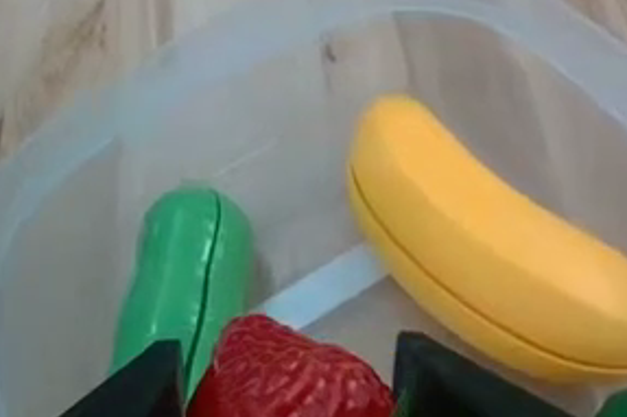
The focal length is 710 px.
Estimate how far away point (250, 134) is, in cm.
23.3
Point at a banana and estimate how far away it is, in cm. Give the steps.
Location: (547, 300)
Opposite edges: (451, 331), (543, 208)
Size in pixels = sqrt((543 - 451)**2 + (331 - 208)**2) = 154 px
Real size ~ 3.5 cm
Distance = focal length * real size / size in pixels = 710 * 3.5 / 154 = 16.1 cm
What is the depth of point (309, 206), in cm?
21.6
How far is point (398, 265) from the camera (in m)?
0.175
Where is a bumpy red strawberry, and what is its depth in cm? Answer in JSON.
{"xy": [289, 394], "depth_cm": 9.7}
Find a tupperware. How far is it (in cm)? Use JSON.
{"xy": [230, 116], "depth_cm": 23.8}
